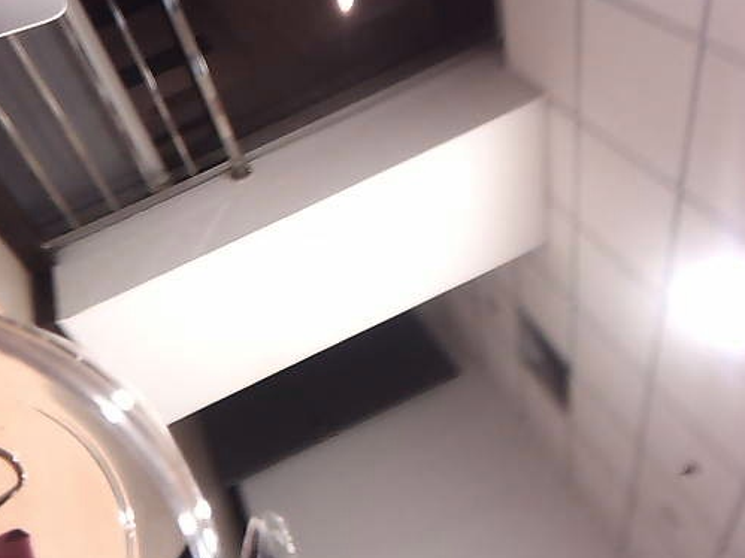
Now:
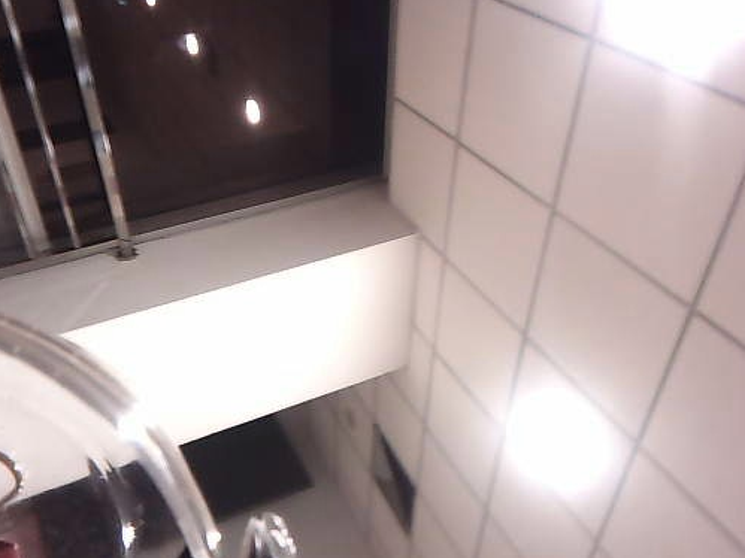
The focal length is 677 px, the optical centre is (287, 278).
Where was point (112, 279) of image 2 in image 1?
[232, 200]
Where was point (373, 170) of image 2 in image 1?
[486, 35]
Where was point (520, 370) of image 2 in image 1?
[678, 230]
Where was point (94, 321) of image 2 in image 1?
[222, 243]
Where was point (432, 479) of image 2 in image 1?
[587, 356]
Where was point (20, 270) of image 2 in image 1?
[146, 205]
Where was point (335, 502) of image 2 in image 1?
[486, 387]
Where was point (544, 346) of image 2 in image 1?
[704, 200]
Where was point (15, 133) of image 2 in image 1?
[116, 72]
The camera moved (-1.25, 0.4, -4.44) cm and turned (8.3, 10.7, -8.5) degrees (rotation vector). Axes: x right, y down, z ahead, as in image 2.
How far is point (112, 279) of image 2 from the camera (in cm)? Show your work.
Same point in image 1: (232, 200)
Lens distortion: small
Corrected for the turn = (232, 200) rotated by (-8.3, -10.7, 8.5) degrees = (108, 280)
Parallax in x = 108 − 112 = -4 px, too small to triangulate
Estimated depth ≈ 316.6 cm
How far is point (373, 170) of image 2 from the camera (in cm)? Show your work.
Same point in image 1: (486, 35)
Lens distortion: small
Corrected for the turn = (486, 35) rotated by (-8.3, -10.7, 8.5) degrees = (374, 168)
Parallax in y = 168 − 170 = -2 px, too small to triangulate
Estimated depth ≈ 348.3 cm
